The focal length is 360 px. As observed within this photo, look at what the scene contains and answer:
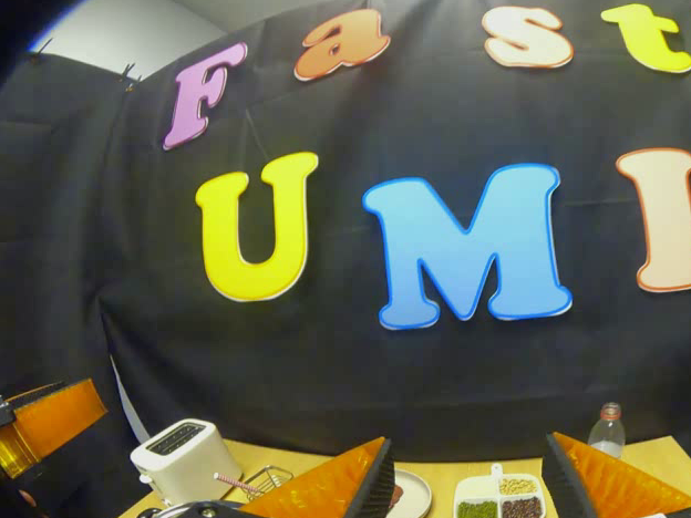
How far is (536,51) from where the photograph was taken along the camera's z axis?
1.508 ft

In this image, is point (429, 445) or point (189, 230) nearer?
point (429, 445)

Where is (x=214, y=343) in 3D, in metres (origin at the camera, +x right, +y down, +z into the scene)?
(-0.312, 0.202, 0.756)

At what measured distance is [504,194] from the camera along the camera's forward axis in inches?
19.59

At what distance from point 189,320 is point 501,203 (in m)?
0.723

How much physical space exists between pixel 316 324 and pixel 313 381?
0.134 meters

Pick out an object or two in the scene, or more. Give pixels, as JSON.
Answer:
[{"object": "water bottle", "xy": [605, 430]}, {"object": "wire basket", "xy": [261, 482]}, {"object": "white toaster", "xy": [176, 455]}]

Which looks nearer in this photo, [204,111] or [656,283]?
[656,283]

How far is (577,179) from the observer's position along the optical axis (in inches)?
17.78

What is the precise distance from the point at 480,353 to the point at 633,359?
10.83 inches

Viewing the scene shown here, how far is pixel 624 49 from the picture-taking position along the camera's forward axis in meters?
0.390

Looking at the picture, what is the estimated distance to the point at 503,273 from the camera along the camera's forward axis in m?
0.505

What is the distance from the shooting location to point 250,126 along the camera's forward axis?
27.50 inches

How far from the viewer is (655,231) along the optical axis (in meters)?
0.399

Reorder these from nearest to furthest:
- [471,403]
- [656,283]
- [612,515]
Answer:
[612,515] → [656,283] → [471,403]

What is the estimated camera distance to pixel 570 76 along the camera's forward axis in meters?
0.440

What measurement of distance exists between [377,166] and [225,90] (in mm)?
493

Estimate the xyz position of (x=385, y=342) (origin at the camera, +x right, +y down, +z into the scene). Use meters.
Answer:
(0.067, 0.164, 0.597)
